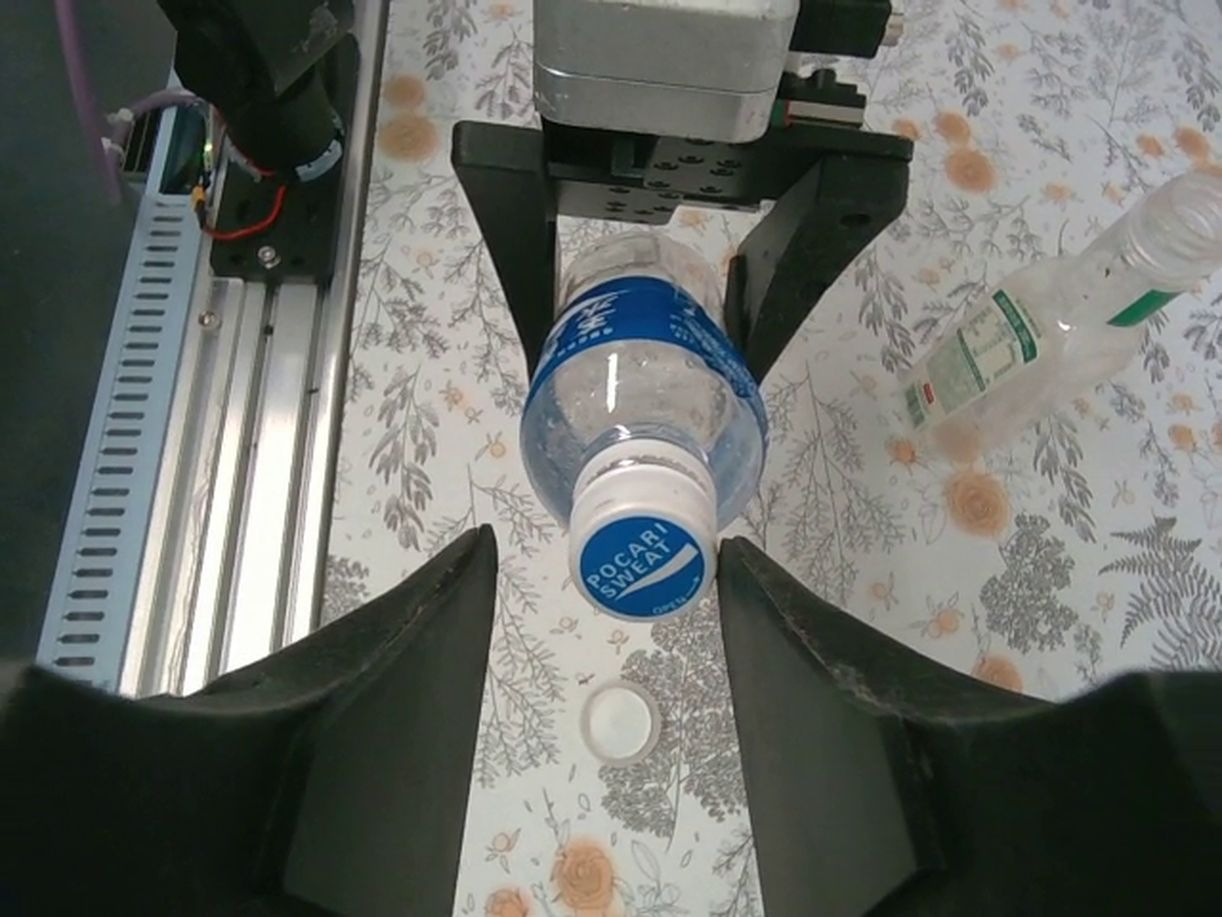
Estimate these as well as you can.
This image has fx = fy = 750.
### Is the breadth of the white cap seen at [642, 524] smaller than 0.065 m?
yes

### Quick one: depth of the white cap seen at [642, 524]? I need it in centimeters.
14.2 cm

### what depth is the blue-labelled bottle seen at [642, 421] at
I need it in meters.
0.170 m

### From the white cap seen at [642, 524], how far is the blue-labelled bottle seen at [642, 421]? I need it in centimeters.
3.4 cm

